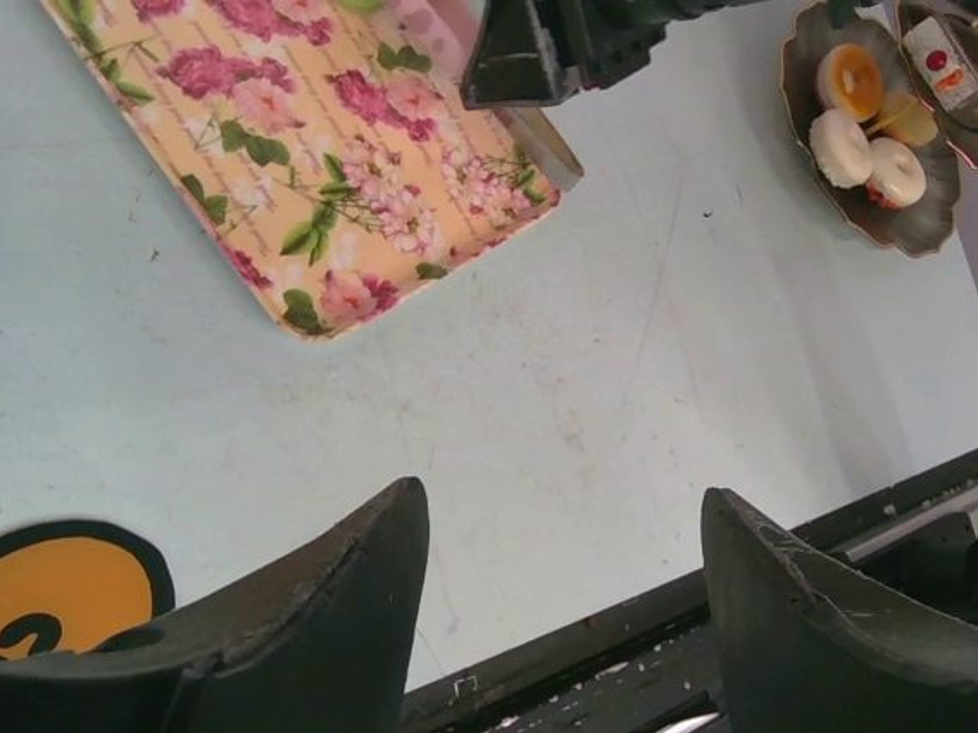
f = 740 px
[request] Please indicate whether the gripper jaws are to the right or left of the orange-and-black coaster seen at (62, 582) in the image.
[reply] Right.
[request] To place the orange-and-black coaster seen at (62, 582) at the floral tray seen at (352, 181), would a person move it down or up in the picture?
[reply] Up.
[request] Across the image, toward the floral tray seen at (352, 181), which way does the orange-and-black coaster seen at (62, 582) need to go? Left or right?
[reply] Right.
